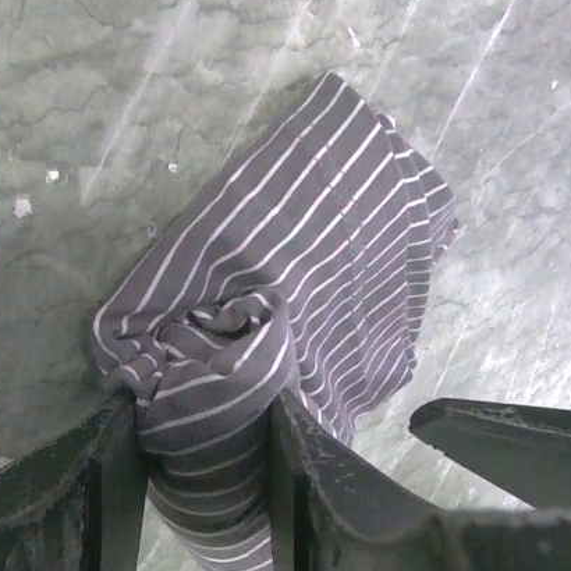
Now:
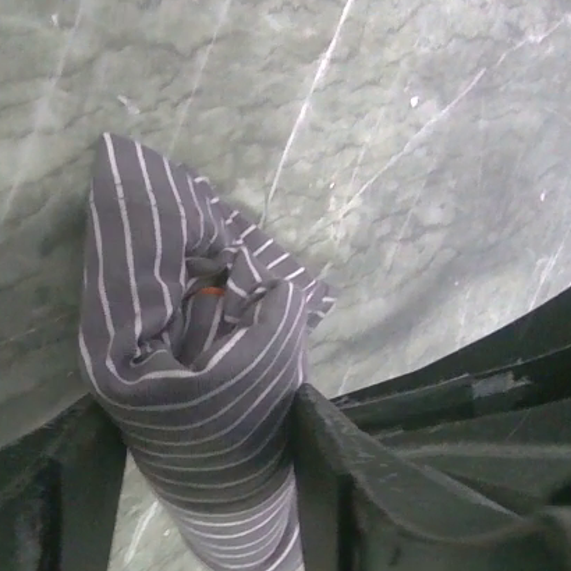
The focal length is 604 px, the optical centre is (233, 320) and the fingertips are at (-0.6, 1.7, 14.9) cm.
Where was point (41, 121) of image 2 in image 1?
[291, 38]
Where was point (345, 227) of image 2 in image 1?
[483, 192]
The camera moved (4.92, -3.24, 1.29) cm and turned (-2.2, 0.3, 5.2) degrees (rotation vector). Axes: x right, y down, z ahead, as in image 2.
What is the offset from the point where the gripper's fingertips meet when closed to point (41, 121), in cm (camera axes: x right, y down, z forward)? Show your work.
Match in image 1: (291, 38)
Lens distortion: small
Without the rotation = (291, 38) rotated by (2.2, -0.3, -5.2) degrees = (262, 5)
Shift in x = 262 - 41 = 221 px
Pixels from centre = 262 - 233 = 29 px
Depth = (focal length · move right - pixels from centre · move ahead) / shift = (604 · 4.92 - 29 · 1.29) / 221 = (2971.68 - 37.41) / 221 = 2934.27 / 221 = 13.3 cm
Right of the camera = (x - centre x) · depth / focal length = (41 - 233) · 13.3 / 604 = -4.2 cm
Down from the camera = (y - centre y) · depth / focal length = (121 - 320) · 13.3 / 604 = -4.4 cm
From the fingertips = (right, down, depth) - fingertips = (-4.2, -4.4, 13.3) - (-0.6, 1.7, 14.9) = (-3.6, -6.1, -1.6) cm
Would the fingertips close on that exact spot? no
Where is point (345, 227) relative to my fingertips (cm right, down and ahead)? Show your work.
Match in image 1: (483, 192)
Lens distortion: small
Without the rotation = (483, 192) rotated by (2.2, -0.3, -5.2) degrees = (468, 146)
Shift in x = 468 - 345 = 123 px
Pixels from centre = 468 - 233 = 235 px
Depth = (focal length · move right - pixels from centre · move ahead) / shift = (604 · 4.92 - 235 · 1.29) / 123 = (2971.68 - 303.15) / 123 = 2668.53 / 123 = 21.7 cm
Right of the camera = (x - centre x) · depth / focal length = (345 - 233) · 21.7 / 604 = 4.0 cm
Down from the camera = (y - centre y) · depth / focal length = (227 - 320) · 21.7 / 604 = -3.3 cm
From the fingertips = (right, down, depth) - fingertips = (4.0, -3.3, 21.7) - (-0.6, 1.7, 14.9) = (4.6, -5.0, 6.8) cm
Would the fingertips close on that exact spot? no
